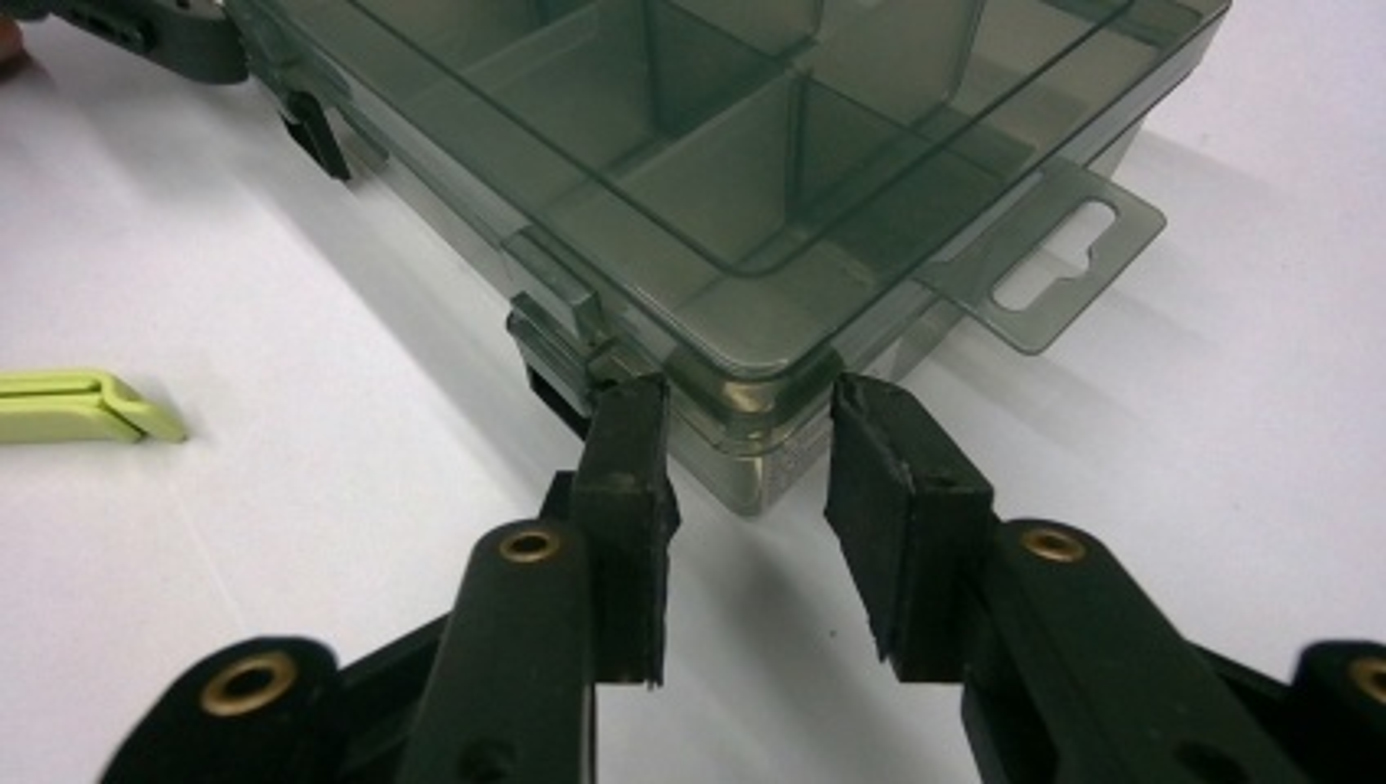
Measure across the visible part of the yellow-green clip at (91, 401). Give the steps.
True size ≈ 1.5 cm
Edges: (91, 369), (93, 438)
Size in the image = √((93 − 91)² + (438 − 369)²) = 69 px
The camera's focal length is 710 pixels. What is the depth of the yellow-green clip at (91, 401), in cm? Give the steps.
Distance from the camera = focal length × true size / size in the image = 710 × 1.5 / 69 = 15.4 cm
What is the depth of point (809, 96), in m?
0.133
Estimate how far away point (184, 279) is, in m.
0.178
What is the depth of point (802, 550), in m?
0.129
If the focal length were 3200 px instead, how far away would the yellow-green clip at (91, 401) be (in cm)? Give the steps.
Distance from the camera = focal length × true size / size in the image = 3200 × 1.5 / 69 = 69.6 cm
